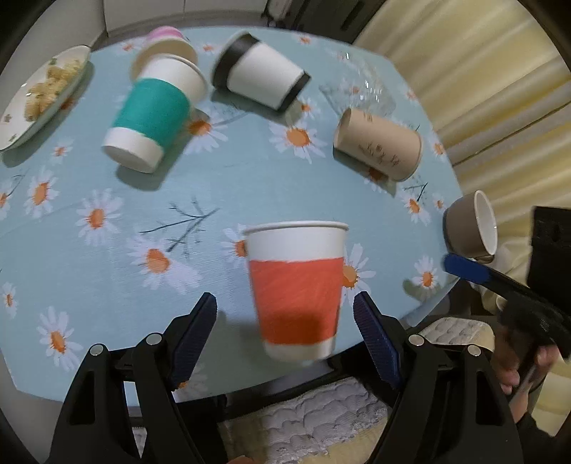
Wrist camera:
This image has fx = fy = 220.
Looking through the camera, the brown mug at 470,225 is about 222 mm away.
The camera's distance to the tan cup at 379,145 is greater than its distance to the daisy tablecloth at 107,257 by 56 mm.
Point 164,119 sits 133 mm from the camera.
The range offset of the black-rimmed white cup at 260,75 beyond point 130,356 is 108 mm.
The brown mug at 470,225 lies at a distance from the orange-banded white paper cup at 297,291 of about 267 mm.
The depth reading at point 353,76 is 290 mm.
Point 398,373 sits 61 mm from the camera.
